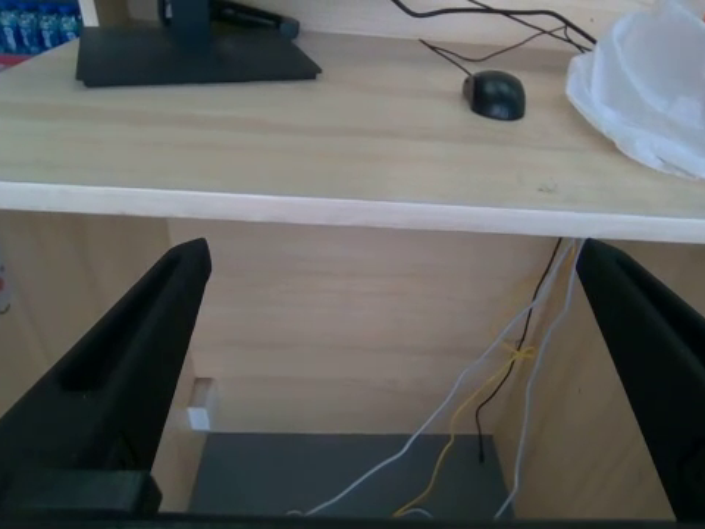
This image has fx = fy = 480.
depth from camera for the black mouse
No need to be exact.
441 millimeters
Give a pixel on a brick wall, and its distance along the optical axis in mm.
I can't spot any brick wall.
